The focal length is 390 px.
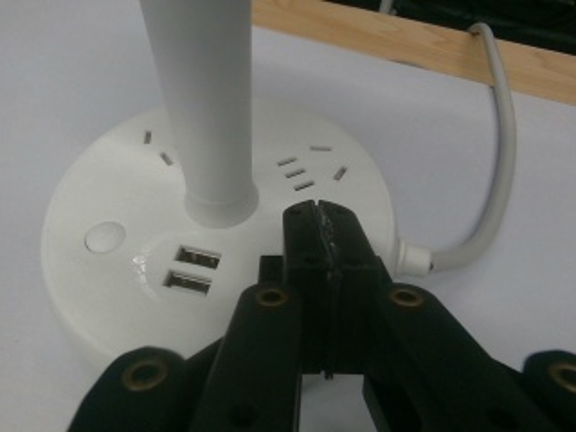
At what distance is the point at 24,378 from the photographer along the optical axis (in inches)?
4.73

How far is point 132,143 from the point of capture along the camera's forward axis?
0.14m

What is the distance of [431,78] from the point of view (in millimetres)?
230

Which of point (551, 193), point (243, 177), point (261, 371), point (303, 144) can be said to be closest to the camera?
point (261, 371)

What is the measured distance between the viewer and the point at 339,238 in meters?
0.09

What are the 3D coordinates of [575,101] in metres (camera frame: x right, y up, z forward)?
(0.186, 0.074, 0.257)

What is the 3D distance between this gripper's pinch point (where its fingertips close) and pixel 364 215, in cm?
2.7

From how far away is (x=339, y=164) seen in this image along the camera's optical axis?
143 millimetres

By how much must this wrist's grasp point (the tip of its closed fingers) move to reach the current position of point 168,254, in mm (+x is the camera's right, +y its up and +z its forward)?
(-41, -3, 3)

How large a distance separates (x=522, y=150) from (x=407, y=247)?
0.356 feet

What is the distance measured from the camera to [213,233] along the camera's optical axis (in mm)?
121

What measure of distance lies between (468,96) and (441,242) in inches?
4.18

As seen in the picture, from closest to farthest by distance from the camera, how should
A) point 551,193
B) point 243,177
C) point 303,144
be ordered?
point 243,177
point 303,144
point 551,193

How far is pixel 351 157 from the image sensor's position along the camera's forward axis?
145 mm

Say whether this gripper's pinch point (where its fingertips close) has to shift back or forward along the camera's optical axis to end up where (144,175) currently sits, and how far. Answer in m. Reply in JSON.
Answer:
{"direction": "forward", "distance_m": 0.021}

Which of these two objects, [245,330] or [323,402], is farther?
[323,402]

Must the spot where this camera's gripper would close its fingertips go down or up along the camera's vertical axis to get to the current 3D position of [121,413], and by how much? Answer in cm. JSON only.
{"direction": "down", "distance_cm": 1.8}

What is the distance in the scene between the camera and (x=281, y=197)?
13.1 cm

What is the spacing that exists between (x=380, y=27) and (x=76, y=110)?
22.8 centimetres

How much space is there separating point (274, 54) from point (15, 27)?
168 mm

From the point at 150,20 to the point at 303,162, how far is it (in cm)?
7.5

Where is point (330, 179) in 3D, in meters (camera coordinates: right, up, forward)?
(0.015, 0.013, 0.137)

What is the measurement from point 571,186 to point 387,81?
10.6 centimetres

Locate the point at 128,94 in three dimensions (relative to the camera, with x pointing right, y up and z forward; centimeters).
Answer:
(-8.6, 6.5, 20.7)

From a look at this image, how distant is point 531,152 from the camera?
195 mm

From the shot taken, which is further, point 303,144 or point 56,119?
point 56,119
